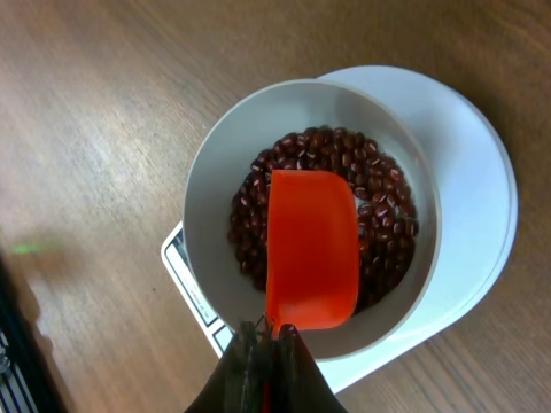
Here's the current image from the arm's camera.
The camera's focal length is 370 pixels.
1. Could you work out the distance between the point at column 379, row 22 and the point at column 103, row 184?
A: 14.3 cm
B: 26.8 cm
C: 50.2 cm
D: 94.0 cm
B
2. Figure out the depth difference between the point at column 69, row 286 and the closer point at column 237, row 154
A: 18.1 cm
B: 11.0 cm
A
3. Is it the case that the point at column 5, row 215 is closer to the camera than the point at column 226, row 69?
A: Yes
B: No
B
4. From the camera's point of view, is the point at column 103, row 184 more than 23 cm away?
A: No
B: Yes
B
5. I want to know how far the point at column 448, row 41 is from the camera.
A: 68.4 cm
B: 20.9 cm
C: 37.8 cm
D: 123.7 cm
B
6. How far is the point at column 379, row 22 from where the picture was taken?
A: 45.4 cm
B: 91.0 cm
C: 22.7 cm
C
